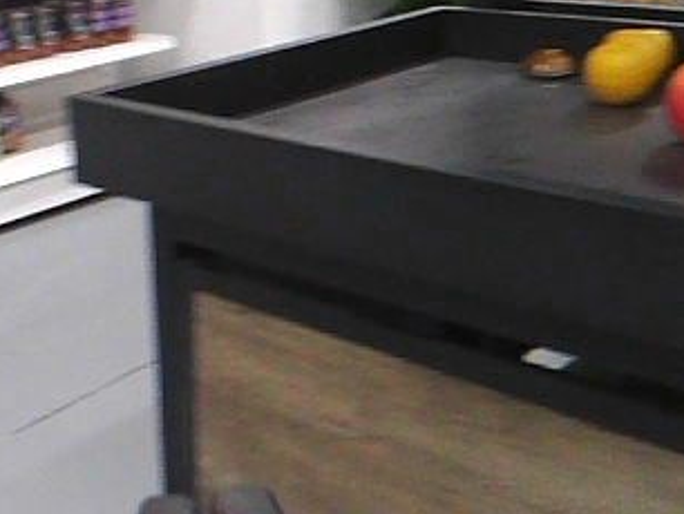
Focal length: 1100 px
Checking: how far is the point at 378,97 from my camera right now? I need it in m. Format: JSON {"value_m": 1.437}
Of the point at 602,238 and the point at 591,128, which one is farther from the camera? Format: JSON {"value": "point at 591,128"}
checking depth order, the point at 253,188 or the point at 39,244 nearer the camera? Format: JSON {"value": "point at 253,188"}
0.7 meters: is the point at 682,108 farther than that from the camera? Format: JSON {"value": true}
Tell me the distance between the camera and the point at 115,144. I need it in m. Format: JSON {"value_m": 1.141}
